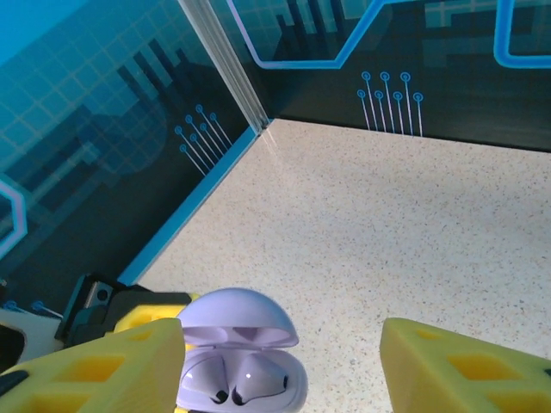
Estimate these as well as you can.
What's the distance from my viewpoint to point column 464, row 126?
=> That's 56.9 centimetres.
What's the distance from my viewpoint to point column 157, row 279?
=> That's 67.9 centimetres.
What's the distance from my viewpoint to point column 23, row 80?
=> That's 53.6 centimetres.
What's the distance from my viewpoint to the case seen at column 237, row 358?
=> That's 11.6 centimetres.
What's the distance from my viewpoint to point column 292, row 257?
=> That's 58.2 centimetres.
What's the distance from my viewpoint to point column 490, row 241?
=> That's 46.7 centimetres.
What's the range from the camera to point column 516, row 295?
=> Its depth is about 41.4 centimetres.
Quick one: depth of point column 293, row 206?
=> I'd say 65.5 centimetres.
